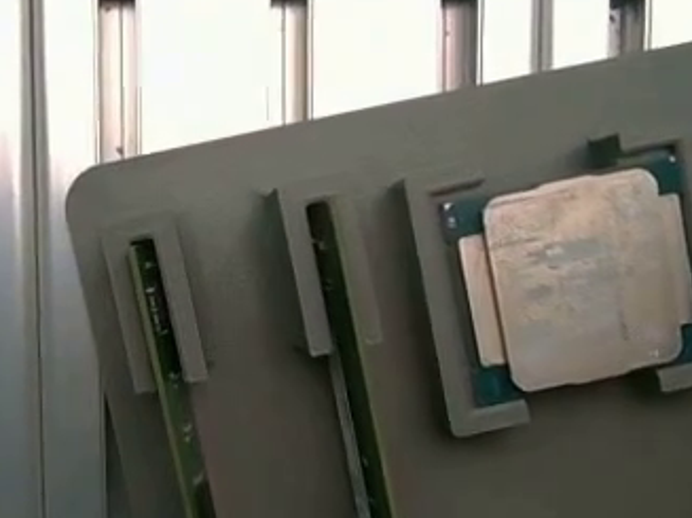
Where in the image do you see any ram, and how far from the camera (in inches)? (x=183, y=430), 7 inches
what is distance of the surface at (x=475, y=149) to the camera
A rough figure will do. Depth: 8 inches.
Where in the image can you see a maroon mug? This photo doesn't show any maroon mug.
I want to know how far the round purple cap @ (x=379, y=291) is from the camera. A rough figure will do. This image doesn't seem to have a round purple cap in it.
